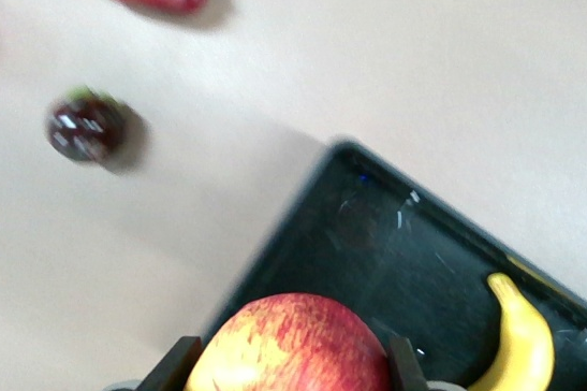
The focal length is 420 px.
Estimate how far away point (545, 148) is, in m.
0.337
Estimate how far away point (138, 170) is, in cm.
38.4
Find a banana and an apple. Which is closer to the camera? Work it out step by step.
Banana: pixel (516, 377), depth ≈ 31.9 cm
Apple: pixel (288, 385), depth ≈ 11.7 cm
Depths: 11.7 < 31.9
Closer to the camera: apple
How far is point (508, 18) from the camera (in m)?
0.330
